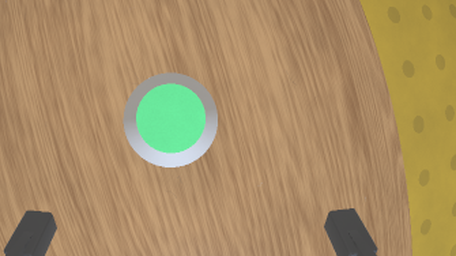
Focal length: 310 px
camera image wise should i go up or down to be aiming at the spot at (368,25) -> Nudge it up.
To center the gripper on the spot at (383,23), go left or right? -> Confirmed: right.
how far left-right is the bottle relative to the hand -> Probably 0.8 cm left.
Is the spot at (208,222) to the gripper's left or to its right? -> My answer: right.
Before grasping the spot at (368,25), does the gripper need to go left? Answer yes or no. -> No
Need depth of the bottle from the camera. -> 13.5 cm, roughly.
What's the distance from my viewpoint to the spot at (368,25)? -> I'd estimate 26.3 cm.
